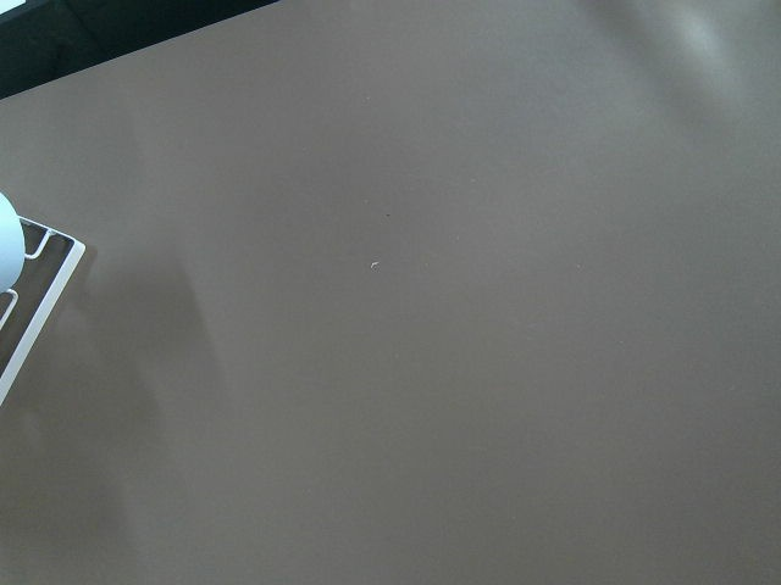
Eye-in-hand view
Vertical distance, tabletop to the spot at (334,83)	0.0 in
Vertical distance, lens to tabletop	17.2 in
